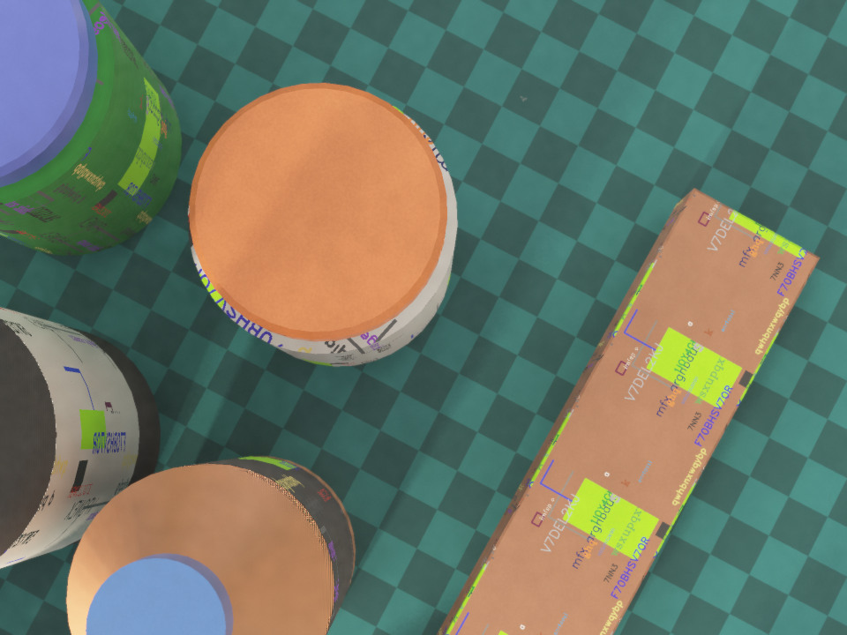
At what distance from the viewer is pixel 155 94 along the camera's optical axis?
487 millimetres

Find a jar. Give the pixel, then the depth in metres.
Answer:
(324, 223), 0.422 metres

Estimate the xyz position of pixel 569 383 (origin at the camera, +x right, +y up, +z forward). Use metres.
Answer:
(0.051, -0.023, 0.533)

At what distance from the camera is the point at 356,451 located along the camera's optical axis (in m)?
0.532

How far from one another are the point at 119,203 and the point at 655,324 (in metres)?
0.175

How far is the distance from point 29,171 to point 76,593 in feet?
0.366

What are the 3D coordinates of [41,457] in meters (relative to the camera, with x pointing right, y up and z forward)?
(-0.092, -0.034, 0.369)

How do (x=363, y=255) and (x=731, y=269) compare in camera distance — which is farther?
(x=731, y=269)

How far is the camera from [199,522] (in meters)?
0.367

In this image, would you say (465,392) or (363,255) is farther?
(465,392)

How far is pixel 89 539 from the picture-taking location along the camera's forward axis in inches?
15.17

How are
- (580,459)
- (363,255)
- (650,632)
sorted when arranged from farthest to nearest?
(650,632), (580,459), (363,255)

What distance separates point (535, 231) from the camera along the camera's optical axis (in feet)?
1.762

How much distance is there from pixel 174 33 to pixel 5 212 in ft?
0.448

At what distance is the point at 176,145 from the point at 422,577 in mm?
170

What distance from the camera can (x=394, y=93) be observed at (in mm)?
541

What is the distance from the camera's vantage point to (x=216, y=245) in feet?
1.383

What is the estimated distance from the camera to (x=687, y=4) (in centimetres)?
54.3
